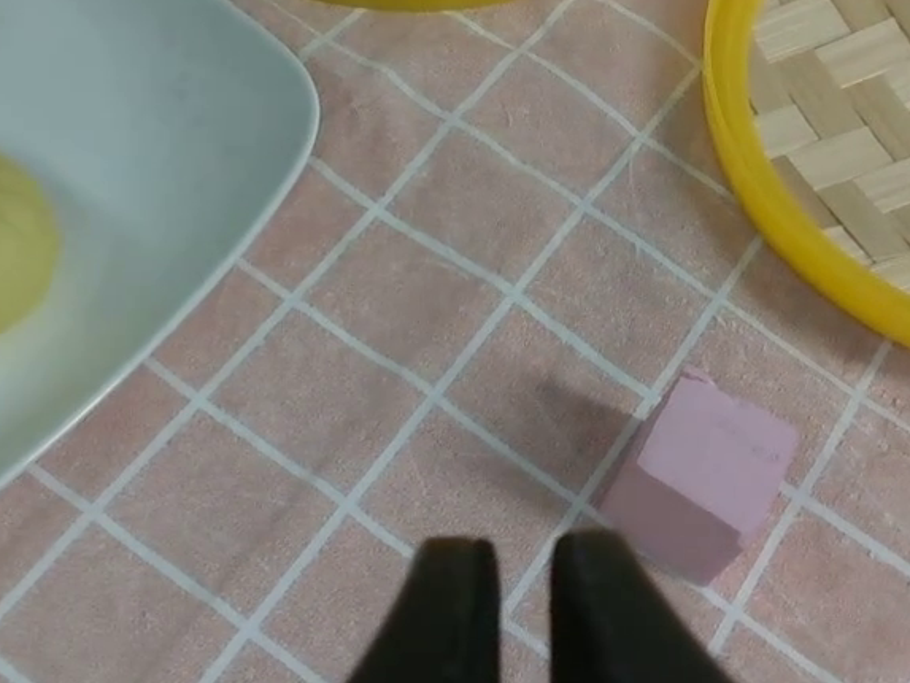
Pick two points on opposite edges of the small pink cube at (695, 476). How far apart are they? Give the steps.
Real size ≈ 3.8 cm
Edges: (633, 441), (768, 519)
Apparent size = √((768 - 633)² + (519 - 441)²) = 156 px
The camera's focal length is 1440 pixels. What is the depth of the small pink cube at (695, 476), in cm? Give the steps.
Depth = focal length · real size / apparent size = 1440 · 3.8 / 156 = 35.1 cm
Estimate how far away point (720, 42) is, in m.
0.473
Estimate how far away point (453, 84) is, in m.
0.452
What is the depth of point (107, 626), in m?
0.346
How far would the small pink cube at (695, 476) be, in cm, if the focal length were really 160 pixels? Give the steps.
Depth = focal length · real size / apparent size = 160 · 3.8 / 156 = 3.9 cm
